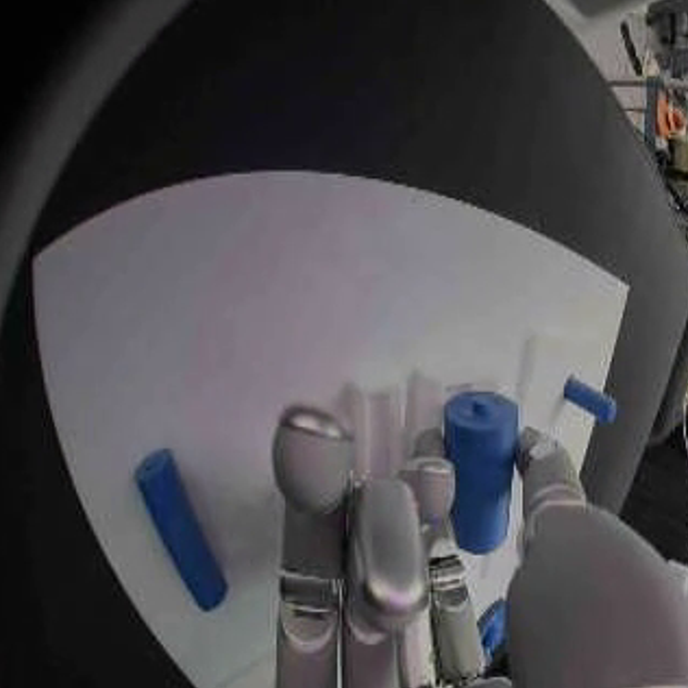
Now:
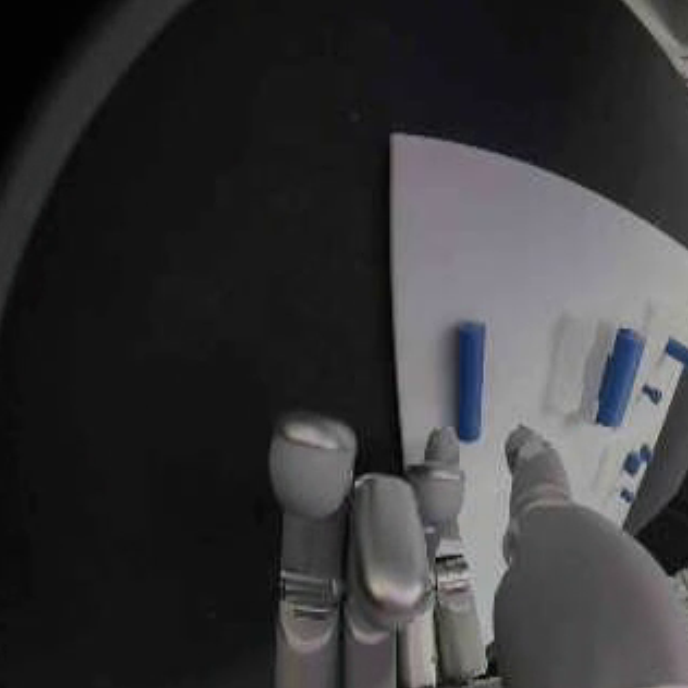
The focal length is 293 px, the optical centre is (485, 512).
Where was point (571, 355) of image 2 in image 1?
[380, 446]
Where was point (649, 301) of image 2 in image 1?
[526, 340]
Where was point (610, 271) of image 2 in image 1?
[438, 305]
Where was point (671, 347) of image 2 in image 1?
[574, 392]
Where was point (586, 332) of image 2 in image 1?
[402, 406]
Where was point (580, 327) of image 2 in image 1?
[388, 402]
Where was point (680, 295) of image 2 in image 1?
[580, 326]
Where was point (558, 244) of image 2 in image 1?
[315, 286]
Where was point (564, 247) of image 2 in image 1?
[330, 286]
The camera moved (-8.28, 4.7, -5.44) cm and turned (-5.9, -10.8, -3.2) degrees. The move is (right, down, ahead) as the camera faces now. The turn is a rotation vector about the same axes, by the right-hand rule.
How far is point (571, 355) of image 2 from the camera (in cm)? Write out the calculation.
Match in image 1: (380, 446)
Lens distortion: too large to triangulate
Depth by eye ≈ 18.9 cm
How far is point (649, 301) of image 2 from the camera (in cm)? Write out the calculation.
Match in image 1: (526, 340)
Lens distortion: too large to triangulate
Depth by eye ≈ 20.9 cm
